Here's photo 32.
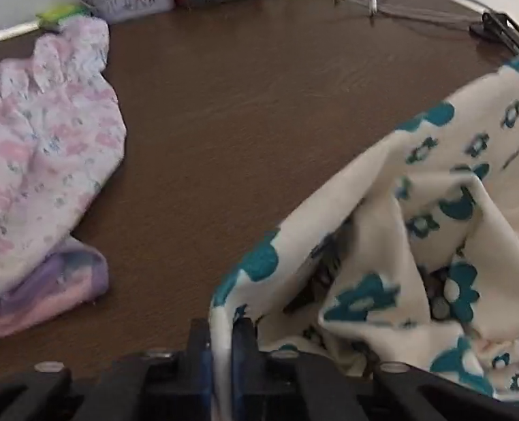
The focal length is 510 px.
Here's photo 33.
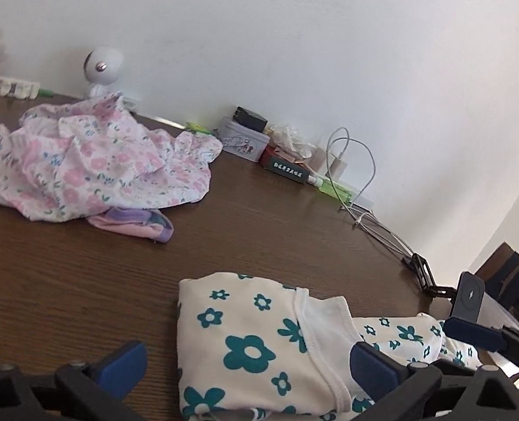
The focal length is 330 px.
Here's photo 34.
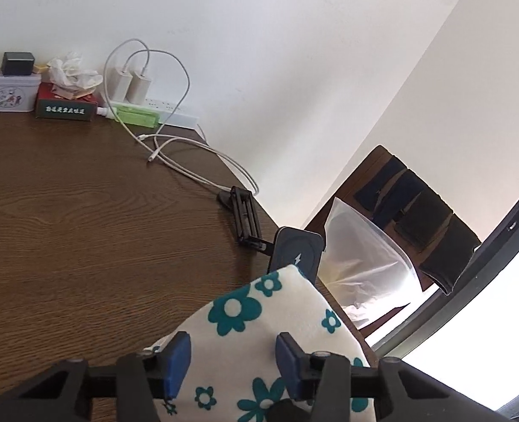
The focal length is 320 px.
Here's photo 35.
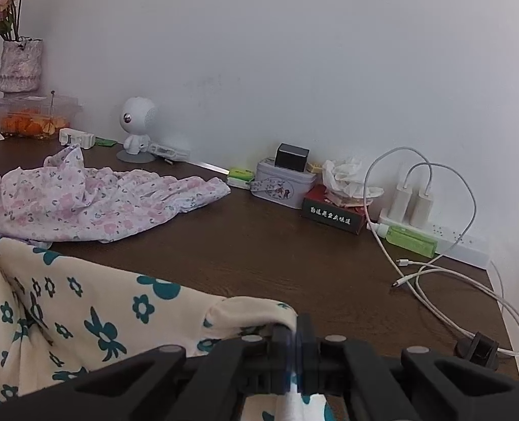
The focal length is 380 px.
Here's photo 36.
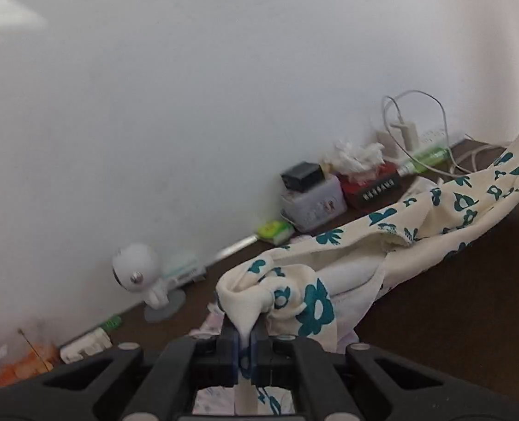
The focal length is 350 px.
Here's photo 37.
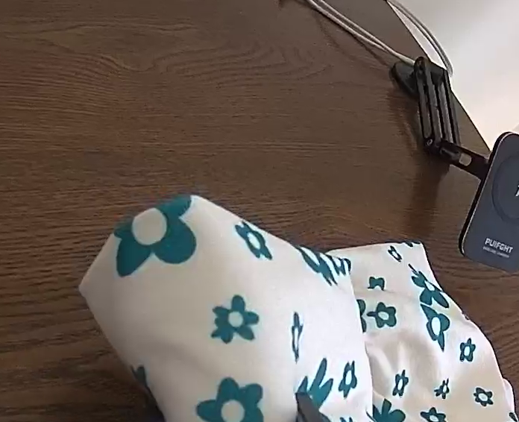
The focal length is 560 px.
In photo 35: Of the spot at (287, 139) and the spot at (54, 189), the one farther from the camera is the spot at (287, 139).
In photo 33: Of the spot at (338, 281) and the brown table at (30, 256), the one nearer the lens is the brown table at (30, 256).
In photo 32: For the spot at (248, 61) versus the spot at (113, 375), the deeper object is the spot at (248, 61).
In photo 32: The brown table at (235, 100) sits 0.421 meters from the camera.
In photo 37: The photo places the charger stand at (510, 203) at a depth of 0.347 meters.
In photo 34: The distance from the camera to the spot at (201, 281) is 0.336 meters.
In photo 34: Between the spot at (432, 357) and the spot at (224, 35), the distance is 1.298 meters.
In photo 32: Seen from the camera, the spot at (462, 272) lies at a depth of 0.182 meters.
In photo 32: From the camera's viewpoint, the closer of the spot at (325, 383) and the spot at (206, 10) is the spot at (325, 383).
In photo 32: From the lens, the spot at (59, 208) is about 0.287 meters away.
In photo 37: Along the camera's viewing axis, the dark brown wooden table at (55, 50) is 0.331 meters out.
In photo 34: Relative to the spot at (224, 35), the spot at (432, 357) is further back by 0.410 meters.
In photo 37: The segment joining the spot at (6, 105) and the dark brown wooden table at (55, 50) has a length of 0.063 meters.
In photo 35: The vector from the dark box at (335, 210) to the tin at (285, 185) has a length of 0.105 meters.
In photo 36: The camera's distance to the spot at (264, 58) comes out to 0.562 meters.
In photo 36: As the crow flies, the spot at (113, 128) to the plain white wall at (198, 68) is 0.172 meters.
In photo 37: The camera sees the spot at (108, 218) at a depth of 0.272 meters.
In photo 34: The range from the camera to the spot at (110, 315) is 0.243 meters.
